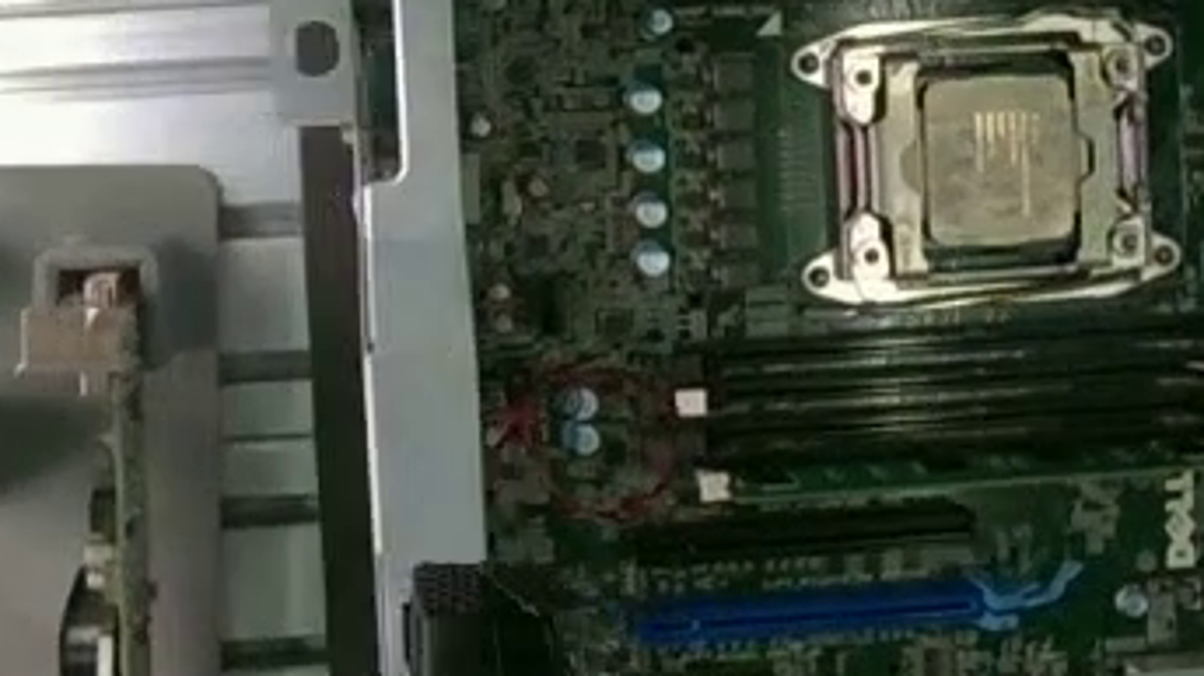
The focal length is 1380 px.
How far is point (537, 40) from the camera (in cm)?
35.9
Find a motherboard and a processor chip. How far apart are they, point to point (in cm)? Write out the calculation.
Motherboard: pixel (932, 169), depth ≈ 35.7 cm
Processor chip: pixel (1002, 152), depth ≈ 35.8 cm
Difference in the image plane ≈ 1.9 cm
Depth difference = 35.8 - 35.7 = 0.1 cm
Distance = √(difference in the image plane² + depth difference²) = √(1.9² + 0.1²) = 1.9 cm
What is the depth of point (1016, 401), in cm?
36.4
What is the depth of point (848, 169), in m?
0.359
